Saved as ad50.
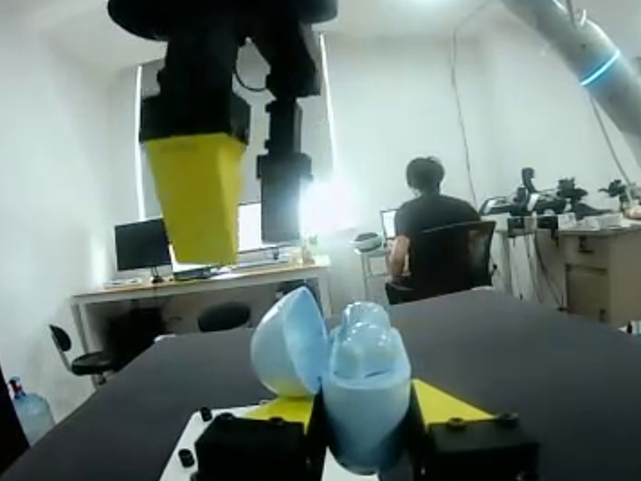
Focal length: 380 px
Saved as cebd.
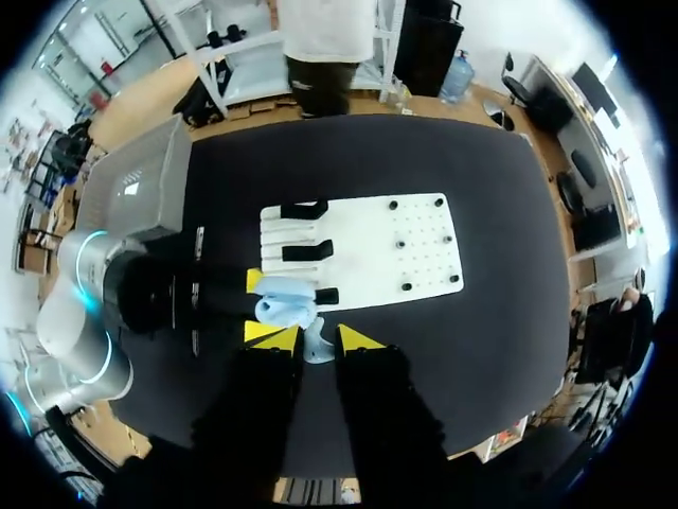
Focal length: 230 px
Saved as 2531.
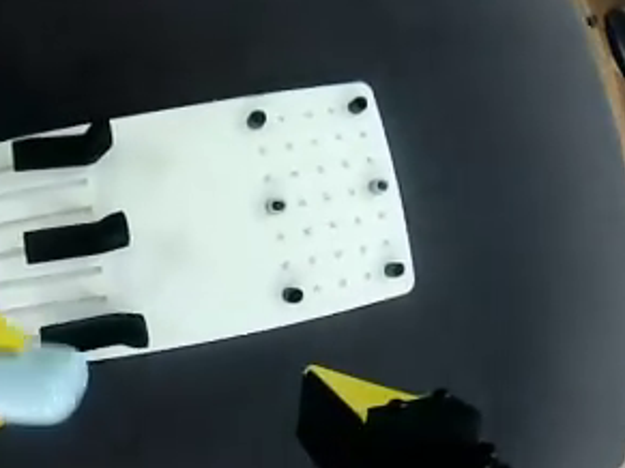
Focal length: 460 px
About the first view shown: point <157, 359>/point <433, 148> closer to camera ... Point <157, 359>
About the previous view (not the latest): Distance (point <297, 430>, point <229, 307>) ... 0.22 m
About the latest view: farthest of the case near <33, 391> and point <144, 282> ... Point <144, 282>
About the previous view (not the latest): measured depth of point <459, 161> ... 0.35 m
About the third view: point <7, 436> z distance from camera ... 0.24 m
